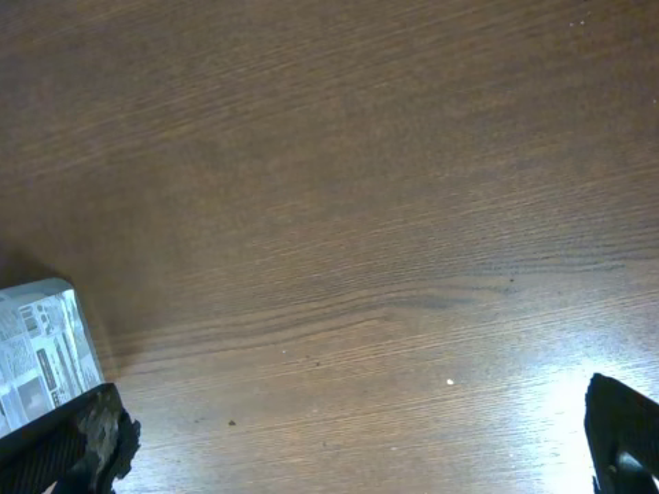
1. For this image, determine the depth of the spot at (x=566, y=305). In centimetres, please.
32.2cm
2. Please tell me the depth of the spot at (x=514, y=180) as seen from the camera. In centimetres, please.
31.4cm
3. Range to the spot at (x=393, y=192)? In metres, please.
0.327m
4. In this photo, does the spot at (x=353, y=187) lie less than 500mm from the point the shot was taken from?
yes
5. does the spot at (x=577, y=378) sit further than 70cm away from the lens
no
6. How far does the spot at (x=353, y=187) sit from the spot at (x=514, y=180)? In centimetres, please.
11.5cm
